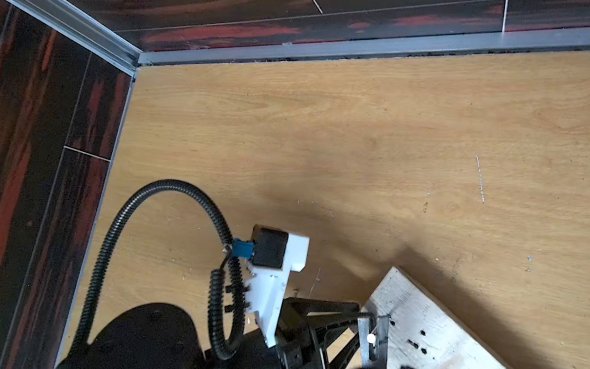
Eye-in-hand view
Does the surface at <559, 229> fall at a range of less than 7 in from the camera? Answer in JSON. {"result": false}
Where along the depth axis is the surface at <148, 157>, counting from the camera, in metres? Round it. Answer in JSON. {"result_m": 0.61}
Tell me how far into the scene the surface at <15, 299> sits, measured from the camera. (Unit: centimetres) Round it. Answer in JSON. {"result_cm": 63}
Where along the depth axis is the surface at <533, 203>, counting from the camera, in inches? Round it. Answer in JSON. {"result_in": 11}
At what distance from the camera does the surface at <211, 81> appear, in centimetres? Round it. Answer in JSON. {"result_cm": 58}
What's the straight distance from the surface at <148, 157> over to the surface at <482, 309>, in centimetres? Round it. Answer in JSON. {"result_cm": 57}
